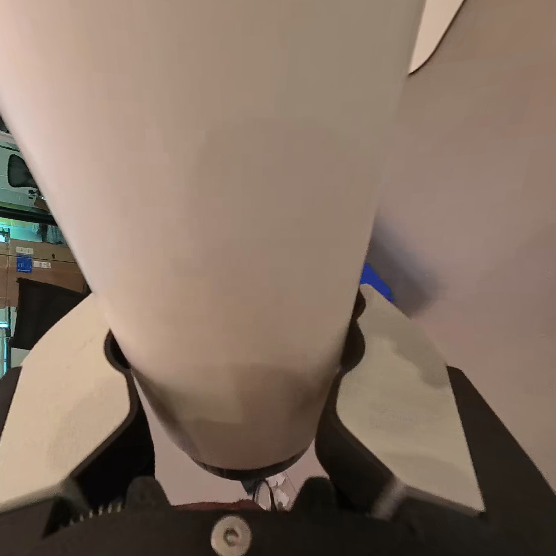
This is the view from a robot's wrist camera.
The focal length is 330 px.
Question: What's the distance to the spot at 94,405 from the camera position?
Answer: about 6.7 cm

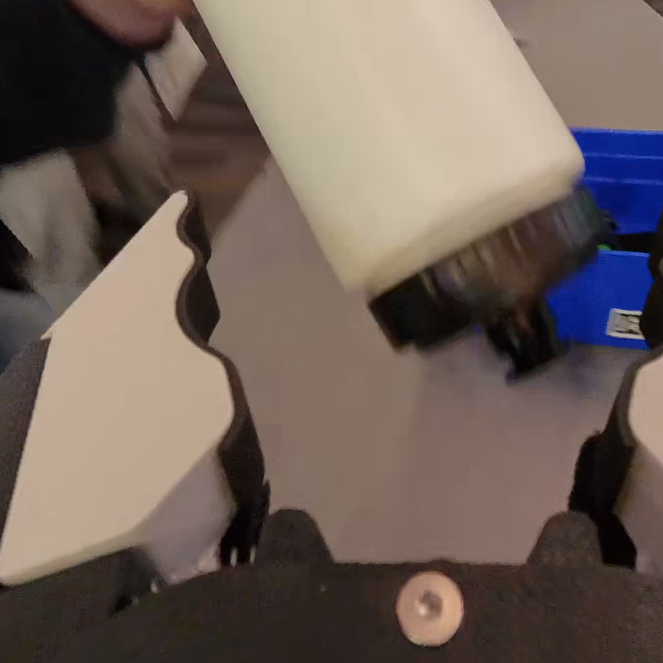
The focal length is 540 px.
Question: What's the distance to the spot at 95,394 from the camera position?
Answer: about 8.4 cm

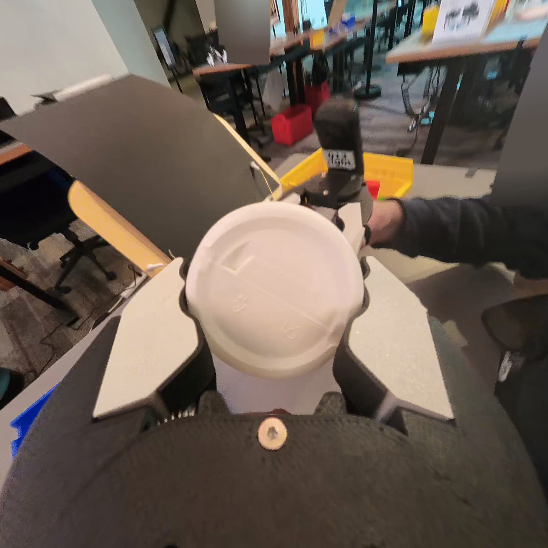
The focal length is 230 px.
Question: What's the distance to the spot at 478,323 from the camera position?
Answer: about 40.6 cm

